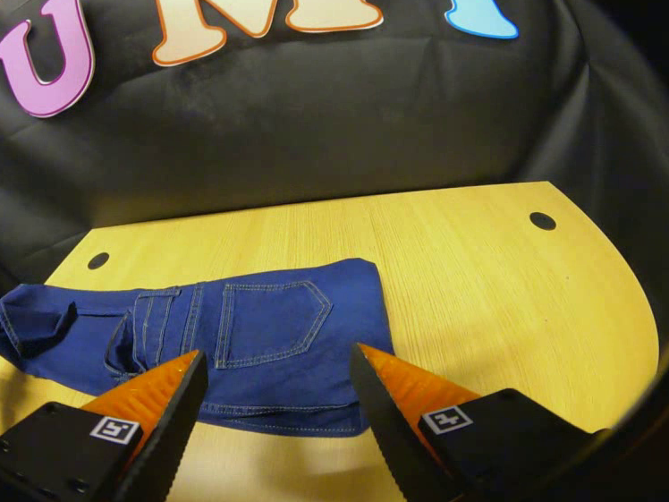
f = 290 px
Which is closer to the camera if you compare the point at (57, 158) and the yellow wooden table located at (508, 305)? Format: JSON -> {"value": "yellow wooden table located at (508, 305)"}
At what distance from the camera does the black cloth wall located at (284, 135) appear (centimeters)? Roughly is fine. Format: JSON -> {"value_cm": 46}
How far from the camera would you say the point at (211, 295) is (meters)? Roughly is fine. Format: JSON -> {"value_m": 0.33}
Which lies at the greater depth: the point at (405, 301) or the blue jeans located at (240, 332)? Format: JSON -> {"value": "point at (405, 301)"}
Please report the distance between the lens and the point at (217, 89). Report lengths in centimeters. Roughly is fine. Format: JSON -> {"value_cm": 37}
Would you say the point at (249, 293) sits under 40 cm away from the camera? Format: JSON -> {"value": true}
